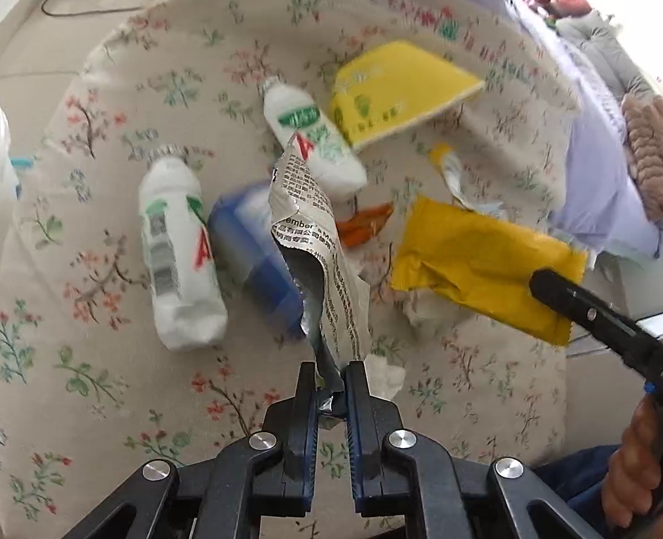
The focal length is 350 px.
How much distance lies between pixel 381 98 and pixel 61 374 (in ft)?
0.968

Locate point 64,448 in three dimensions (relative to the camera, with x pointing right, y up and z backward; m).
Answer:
(-0.152, -0.099, -0.132)

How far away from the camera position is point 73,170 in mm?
178

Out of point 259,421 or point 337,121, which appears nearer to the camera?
point 259,421

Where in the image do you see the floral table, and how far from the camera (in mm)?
(117, 411), 157 mm

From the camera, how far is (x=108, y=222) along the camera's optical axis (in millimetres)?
185

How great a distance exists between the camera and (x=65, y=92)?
18.3 cm

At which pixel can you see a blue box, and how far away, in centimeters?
(253, 264), 18.9 centimeters

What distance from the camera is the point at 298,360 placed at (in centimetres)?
22.4

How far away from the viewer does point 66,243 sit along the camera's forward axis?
0.167 meters

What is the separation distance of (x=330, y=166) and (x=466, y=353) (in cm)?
21.0

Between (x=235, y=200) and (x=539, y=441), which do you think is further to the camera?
(x=539, y=441)

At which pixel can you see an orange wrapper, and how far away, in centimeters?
(363, 227), 26.5 centimeters

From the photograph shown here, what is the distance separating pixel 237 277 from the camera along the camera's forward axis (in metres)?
0.215

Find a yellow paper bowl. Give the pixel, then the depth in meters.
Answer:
(394, 91), 0.248 meters

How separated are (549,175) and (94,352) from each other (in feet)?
1.760

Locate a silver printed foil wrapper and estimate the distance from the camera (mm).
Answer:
(312, 237), 101 mm

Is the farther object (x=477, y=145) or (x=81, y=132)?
(x=477, y=145)

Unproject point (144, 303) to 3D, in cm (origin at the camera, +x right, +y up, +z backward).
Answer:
(-11.2, -1.9, -18.5)

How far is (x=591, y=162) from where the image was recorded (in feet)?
1.914

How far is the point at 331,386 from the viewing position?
11.0 cm

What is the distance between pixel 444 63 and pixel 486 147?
13.9 cm
